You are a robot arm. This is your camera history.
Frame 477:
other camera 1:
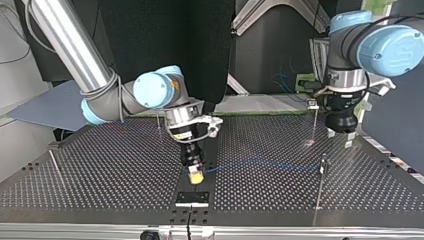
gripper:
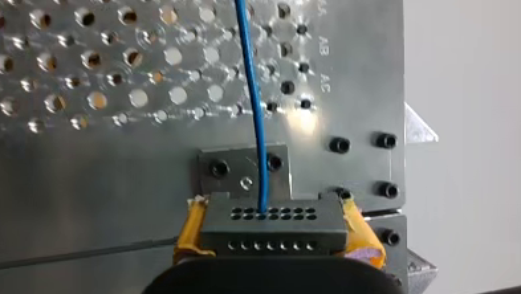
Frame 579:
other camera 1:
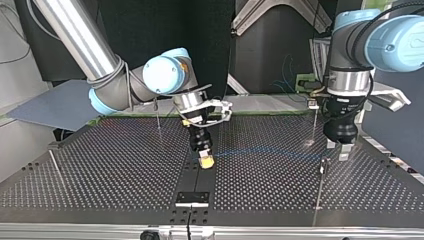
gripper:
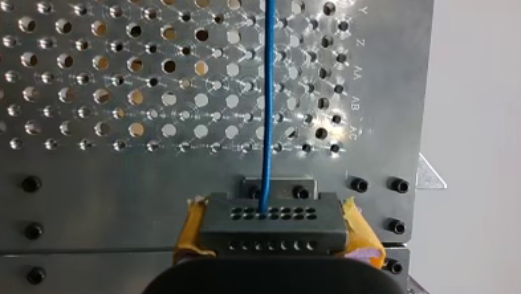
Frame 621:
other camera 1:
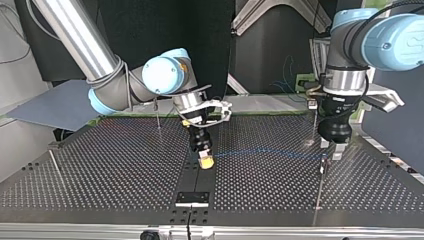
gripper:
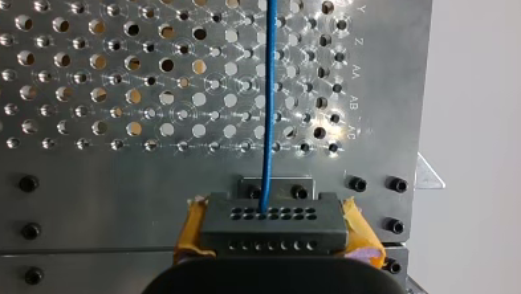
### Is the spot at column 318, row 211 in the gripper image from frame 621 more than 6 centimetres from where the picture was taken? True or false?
true

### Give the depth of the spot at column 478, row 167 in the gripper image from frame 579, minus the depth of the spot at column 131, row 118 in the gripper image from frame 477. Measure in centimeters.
10.8 centimetres

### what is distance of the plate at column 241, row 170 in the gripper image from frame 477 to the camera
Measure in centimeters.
approx. 22.0 centimetres

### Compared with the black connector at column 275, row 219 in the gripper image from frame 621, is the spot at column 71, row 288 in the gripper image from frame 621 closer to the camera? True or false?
false

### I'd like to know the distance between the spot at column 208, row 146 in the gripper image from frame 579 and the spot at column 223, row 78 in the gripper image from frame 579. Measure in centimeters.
approx. 4.4 centimetres

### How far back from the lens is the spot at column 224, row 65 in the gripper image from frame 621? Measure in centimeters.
approx. 25.4 centimetres

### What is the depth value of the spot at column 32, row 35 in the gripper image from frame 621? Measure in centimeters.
approx. 23.7 centimetres

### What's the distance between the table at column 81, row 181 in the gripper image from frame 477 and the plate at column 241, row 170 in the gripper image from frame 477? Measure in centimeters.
approx. 8.4 centimetres

